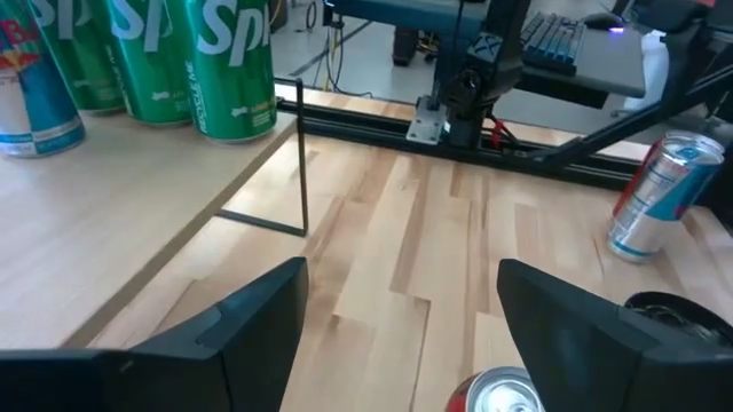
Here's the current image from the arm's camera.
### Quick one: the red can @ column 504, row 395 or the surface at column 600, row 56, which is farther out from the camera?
My answer is the surface at column 600, row 56.

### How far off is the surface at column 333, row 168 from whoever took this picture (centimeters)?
That's 54.0 cm.

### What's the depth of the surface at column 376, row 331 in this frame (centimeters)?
The camera is 33.6 cm from the surface at column 376, row 331.

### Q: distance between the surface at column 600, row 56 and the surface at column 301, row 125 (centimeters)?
They're about 86.2 cm apart.

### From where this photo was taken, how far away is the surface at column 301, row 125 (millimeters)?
I'd say 345 mm.

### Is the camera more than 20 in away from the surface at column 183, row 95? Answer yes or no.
No.

